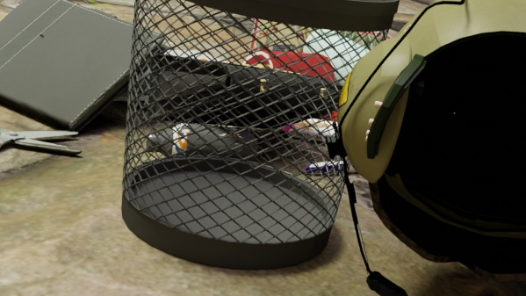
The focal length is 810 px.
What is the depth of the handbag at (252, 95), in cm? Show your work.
Edges: (142, 79), (336, 105)
True size ≈ 21.3 cm
Apparent size = √((336 - 142)² + (105 - 79)²) = 196 px
Distance from the camera = focal length · true size / apparent size = 810 · 21.3 / 196 = 88.0 cm
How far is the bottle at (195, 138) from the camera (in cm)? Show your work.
Edges: (146, 139), (256, 141)
True size ≈ 11.3 cm
Apparent size = √((256 - 146)² + (141 - 139)²) = 110 px
Distance from the camera = focal length · true size / apparent size = 810 · 11.3 / 110 = 83.2 cm
